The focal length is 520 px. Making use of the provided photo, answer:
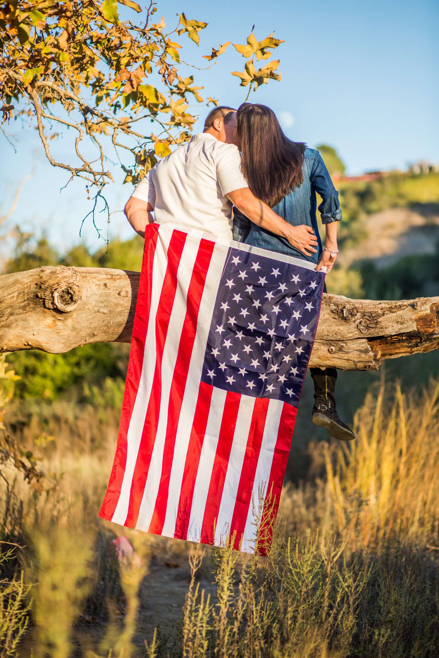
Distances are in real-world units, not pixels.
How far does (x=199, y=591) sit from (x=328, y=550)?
1.28m

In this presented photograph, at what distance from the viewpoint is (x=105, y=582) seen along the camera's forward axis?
4.41 meters

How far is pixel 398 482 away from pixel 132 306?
13.0ft

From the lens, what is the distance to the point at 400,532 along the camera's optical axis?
5086 millimetres

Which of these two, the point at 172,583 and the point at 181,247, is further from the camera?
the point at 172,583

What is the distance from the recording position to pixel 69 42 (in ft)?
10.9

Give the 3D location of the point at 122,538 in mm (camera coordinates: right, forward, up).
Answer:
(-920, 4945, -1994)

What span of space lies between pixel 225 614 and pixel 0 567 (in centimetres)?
243

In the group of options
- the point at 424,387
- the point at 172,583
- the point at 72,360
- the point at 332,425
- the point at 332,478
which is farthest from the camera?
the point at 72,360

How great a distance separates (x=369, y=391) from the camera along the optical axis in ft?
22.5

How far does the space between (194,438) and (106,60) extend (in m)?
2.67

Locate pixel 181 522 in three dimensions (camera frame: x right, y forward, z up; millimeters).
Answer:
(-237, 3225, -1200)

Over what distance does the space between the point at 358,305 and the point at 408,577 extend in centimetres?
189

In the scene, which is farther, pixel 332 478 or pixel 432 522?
pixel 332 478

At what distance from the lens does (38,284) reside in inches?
123

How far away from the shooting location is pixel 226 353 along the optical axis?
10.8ft

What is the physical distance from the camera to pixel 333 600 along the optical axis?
3.34 m

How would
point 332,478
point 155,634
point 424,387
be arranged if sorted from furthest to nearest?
point 424,387 → point 332,478 → point 155,634

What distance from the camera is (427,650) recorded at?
10.3ft

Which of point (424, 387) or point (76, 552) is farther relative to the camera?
point (424, 387)

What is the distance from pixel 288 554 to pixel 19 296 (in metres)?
2.15

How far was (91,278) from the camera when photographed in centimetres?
329

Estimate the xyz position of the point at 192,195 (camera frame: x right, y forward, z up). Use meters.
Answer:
(-0.17, 3.36, 0.86)
